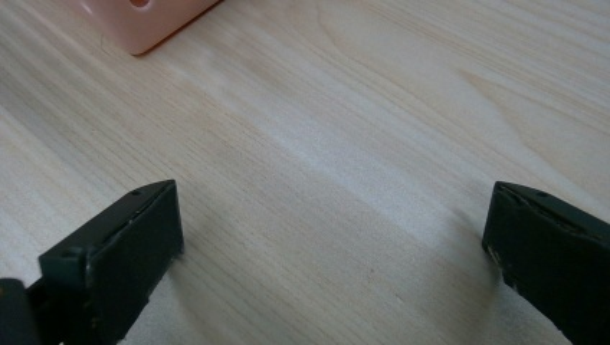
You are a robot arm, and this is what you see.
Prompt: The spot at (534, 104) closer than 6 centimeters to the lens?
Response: No.

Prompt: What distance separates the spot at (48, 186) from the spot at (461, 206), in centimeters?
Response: 13.2 centimeters.

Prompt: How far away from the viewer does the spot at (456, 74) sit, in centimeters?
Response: 12.3 centimeters.

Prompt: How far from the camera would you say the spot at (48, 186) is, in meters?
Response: 0.097 meters.

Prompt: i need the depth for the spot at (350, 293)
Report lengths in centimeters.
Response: 9.2 centimeters.

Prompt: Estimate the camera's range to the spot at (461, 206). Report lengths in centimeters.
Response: 10.4 centimeters.

